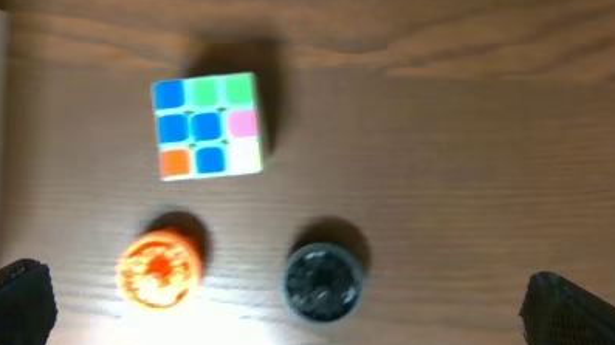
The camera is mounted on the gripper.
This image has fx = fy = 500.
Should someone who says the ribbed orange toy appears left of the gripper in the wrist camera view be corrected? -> no
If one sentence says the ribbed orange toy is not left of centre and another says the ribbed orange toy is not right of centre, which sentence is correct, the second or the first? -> the second
